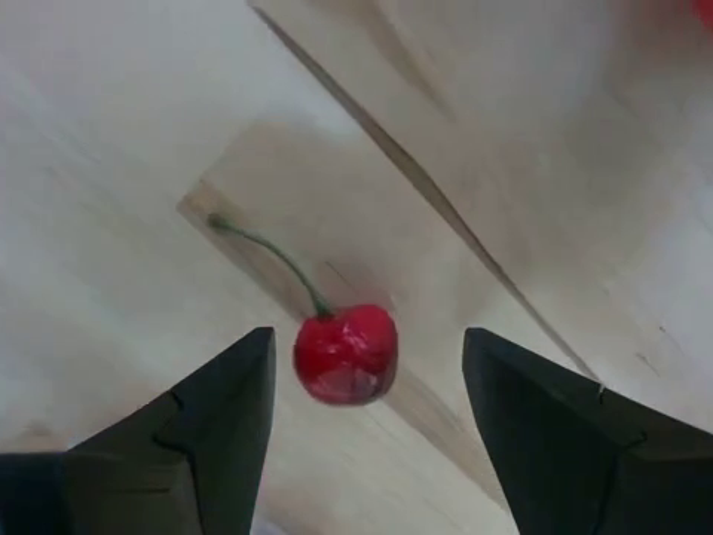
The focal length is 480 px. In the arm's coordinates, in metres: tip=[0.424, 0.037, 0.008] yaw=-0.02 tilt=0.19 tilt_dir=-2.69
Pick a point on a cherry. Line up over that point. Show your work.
Cherry: pixel (345, 354)
Where the gripper would land: (384, 350)
Gap right in the image ~ -0.008 m
Gap up in the image ~ 0.003 m
Image right, in the arm's axes = (cos(yaw), sin(yaw)) = (cos(-0.02), sin(-0.02)) = (1.000, -0.020)
Image up, in the arm's axes = (-sin(yaw), cos(yaw)) = (0.020, 1.000)
Move = gap right * image right + gap up * image up = -0.008 * (1.000, -0.020) + 0.003 * (0.020, 1.000) = (-0.008, 0.003) m
New position = tip + move = (0.424, 0.037) + (-0.008, 0.003) = (0.416, 0.040) m
Length of the move = sqrt((-0.008)**2 + 0.003**2) = 0.009 m
Lined up before moving (within 0.02 m)? 0.009 < 0.02, so yes
